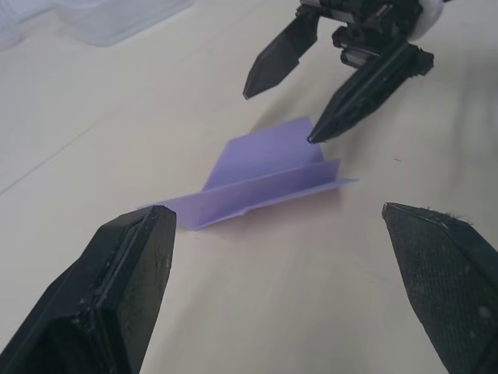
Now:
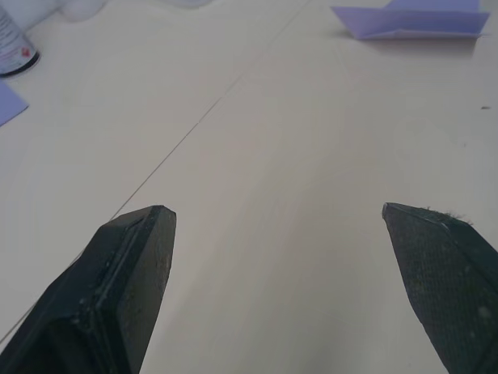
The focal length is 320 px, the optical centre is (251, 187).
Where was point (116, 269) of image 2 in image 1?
on the gripper
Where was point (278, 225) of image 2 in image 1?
hidden
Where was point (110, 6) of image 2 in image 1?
[33, 42]
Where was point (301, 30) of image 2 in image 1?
[194, 70]
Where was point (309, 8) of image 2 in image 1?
[207, 52]
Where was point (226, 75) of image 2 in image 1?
[110, 107]
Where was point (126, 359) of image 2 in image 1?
on the gripper
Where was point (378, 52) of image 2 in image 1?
hidden
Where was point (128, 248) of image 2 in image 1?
on the gripper
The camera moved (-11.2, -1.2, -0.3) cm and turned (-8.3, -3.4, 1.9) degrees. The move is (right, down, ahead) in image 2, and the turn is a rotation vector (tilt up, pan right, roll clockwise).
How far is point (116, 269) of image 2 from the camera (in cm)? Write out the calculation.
Match in image 1: it moves with the camera, so can't triangulate
Depth by eye ≈ 6.0 cm
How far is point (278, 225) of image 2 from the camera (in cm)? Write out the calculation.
Match in image 1: hidden, so can't triangulate
Depth by eye ≈ 22.2 cm
